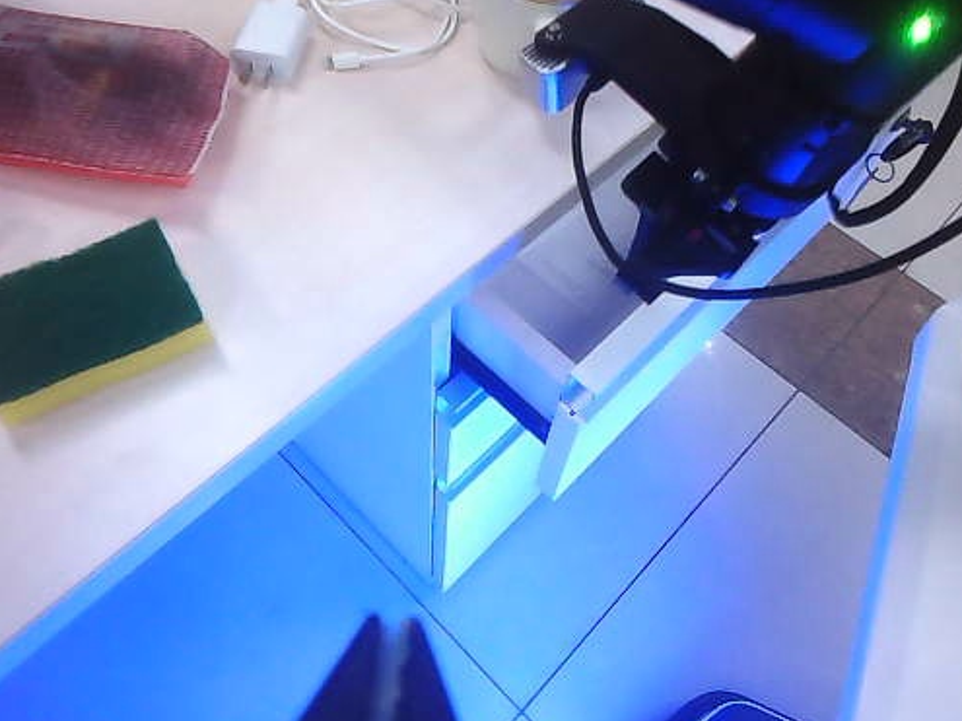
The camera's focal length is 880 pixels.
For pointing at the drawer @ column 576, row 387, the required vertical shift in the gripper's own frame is down.
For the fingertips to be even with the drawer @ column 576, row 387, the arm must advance 33.9 cm.
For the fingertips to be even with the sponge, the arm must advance 28.9 cm.
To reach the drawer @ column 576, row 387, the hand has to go right.
